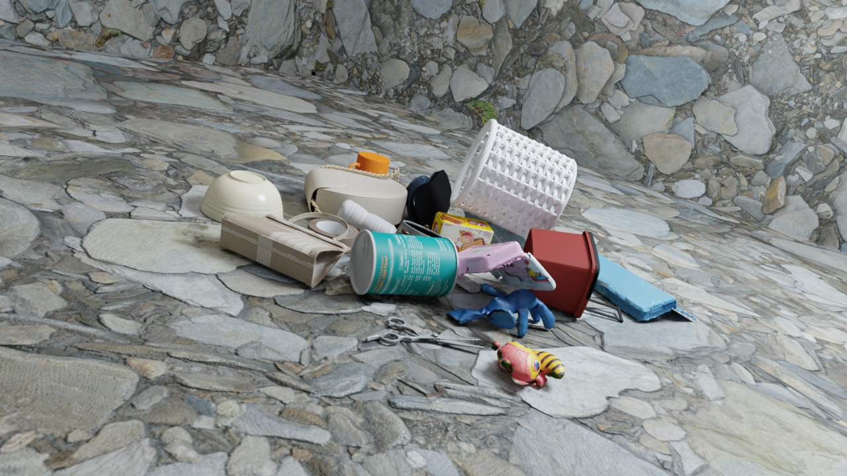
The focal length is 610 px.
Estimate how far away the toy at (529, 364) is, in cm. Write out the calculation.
Edge pixels: (492, 345), (565, 369)
Actual size ~ 10.2 cm
Size in the image = sqrt((565 - 492)**2 + (369 - 345)**2) = 77 px
Distance = focal length * actual size / size in the image = 610 * 10.2 / 77 = 80.8 cm
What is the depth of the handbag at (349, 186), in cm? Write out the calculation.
Edge pixels: (304, 185), (406, 202)
Actual size ~ 21.7 cm
Size in the image = sqrt((406 - 304)**2 + (202 - 185)**2) = 103 px
Distance = focal length * actual size / size in the image = 610 * 21.7 / 103 = 128.5 cm
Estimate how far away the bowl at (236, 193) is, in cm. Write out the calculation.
Edge pixels: (200, 206), (282, 201)
Actual size ~ 15.3 cm
Size in the image = sqrt((282 - 200)**2 + (206 - 201)**2) = 82 px
Distance = focal length * actual size / size in the image = 610 * 15.3 / 82 = 113.8 cm
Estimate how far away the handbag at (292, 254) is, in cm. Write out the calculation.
Edge pixels: (221, 221), (334, 266)
Actual size ~ 20.1 cm
Size in the image = sqrt((334 - 221)**2 + (266 - 221)**2) = 122 px
Distance = focal length * actual size / size in the image = 610 * 20.1 / 122 = 100.5 cm
